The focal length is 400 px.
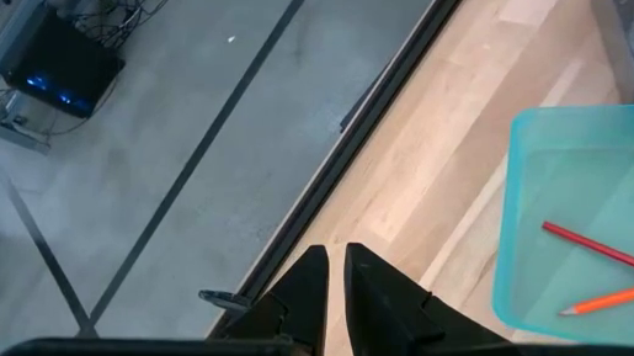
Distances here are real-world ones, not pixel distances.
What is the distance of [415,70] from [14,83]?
249.4 centimetres

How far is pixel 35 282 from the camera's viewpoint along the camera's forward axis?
220.0cm

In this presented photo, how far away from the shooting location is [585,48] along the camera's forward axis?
426 mm

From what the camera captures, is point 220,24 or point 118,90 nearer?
point 220,24

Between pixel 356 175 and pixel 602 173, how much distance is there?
9.72 inches

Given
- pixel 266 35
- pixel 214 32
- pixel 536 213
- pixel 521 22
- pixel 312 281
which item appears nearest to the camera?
pixel 312 281

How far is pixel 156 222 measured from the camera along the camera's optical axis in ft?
6.205

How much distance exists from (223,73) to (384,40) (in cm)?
85.9

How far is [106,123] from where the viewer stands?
2428 millimetres

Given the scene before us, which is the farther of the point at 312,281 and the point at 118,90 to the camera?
the point at 118,90

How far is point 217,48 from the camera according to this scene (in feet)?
7.061

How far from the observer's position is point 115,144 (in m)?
2.307

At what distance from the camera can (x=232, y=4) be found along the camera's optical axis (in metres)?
2.226

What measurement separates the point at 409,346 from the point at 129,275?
2.056 metres

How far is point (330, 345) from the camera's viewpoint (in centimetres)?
43.9

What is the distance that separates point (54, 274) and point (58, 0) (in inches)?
65.40

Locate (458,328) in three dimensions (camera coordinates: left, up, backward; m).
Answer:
(-0.022, -0.024, -0.063)

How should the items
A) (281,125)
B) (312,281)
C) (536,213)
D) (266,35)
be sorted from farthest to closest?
(266,35)
(281,125)
(536,213)
(312,281)

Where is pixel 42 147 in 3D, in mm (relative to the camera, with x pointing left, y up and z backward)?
(1886, 213, -2633)

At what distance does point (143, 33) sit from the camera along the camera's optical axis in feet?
8.473

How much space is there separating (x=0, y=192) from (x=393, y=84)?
10.953 ft

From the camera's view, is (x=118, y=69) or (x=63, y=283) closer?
(x=63, y=283)

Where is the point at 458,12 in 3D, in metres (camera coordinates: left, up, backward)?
(-0.176, 0.206, -0.515)
